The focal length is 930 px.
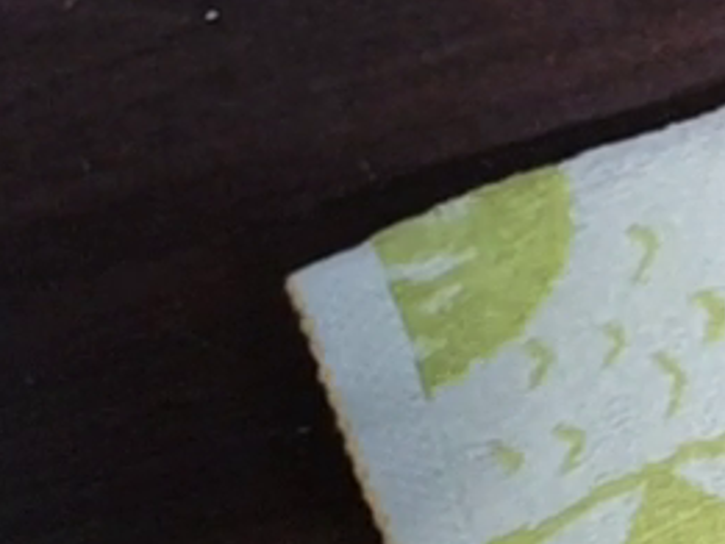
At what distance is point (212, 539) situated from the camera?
169mm

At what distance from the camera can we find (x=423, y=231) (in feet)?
0.52

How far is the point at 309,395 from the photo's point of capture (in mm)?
172

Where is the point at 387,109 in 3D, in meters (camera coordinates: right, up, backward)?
(0.004, 0.031, -0.176)

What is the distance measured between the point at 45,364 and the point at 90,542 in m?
0.03

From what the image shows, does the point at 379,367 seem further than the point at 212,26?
No

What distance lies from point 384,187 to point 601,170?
4.0 centimetres

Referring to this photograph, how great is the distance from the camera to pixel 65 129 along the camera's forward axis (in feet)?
0.57

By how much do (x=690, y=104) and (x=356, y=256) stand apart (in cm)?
7.6

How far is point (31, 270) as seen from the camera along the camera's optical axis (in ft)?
0.56

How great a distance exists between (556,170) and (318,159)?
4.5 cm

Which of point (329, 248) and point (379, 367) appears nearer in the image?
point (379, 367)

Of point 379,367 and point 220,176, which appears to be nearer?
point 379,367

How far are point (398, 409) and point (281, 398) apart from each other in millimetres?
29

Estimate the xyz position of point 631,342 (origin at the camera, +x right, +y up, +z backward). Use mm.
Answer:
(49, -13, -165)

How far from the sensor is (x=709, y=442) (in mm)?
166

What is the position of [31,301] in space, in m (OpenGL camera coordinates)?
(-0.063, -0.005, -0.172)

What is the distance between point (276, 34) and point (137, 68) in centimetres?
2.8

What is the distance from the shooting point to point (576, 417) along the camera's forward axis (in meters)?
0.16

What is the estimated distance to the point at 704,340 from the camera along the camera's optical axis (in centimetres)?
16.7

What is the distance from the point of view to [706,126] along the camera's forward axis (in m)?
0.17
